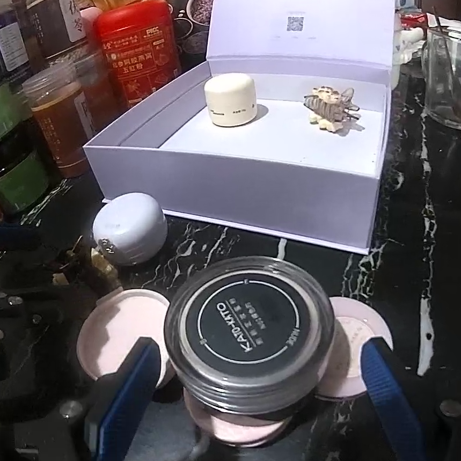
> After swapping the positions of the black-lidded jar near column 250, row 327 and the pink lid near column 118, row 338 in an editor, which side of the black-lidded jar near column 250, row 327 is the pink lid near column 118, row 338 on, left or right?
right
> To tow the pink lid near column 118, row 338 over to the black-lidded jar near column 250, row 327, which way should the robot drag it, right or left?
right
